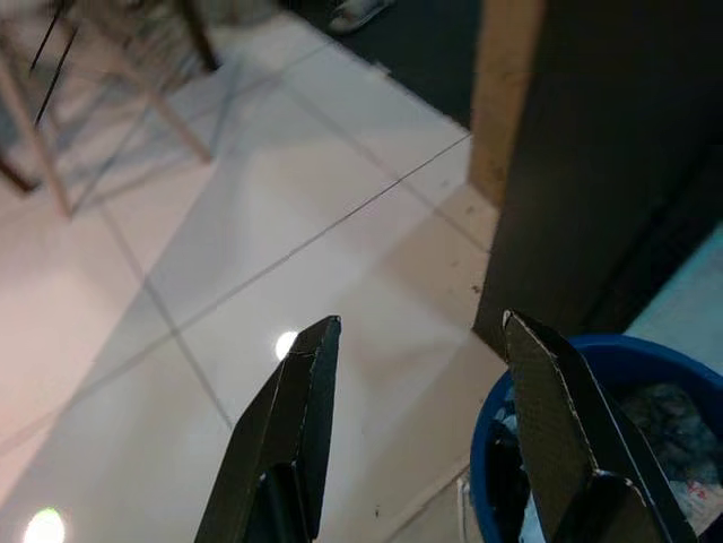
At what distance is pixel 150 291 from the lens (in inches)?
36.46

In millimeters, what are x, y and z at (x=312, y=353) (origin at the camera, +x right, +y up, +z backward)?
(-11, -16, -90)

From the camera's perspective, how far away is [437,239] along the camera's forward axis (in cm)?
92.8

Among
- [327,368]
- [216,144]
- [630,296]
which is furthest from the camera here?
[216,144]

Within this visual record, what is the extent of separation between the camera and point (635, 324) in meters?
0.517

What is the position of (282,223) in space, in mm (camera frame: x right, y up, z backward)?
(-178, 99, -983)

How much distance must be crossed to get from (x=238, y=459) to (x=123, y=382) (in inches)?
34.94

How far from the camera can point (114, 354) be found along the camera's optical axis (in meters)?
0.864

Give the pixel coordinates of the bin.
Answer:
(593,362)

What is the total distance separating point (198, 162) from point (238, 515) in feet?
3.771

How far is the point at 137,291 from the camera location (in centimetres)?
92.9

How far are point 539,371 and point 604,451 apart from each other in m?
0.022

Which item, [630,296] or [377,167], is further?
[377,167]

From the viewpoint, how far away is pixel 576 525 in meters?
0.073

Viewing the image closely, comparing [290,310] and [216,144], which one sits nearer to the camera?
[290,310]

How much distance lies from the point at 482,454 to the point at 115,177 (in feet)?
3.444

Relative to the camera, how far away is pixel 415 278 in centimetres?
88.7

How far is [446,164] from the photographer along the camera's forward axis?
102.7cm
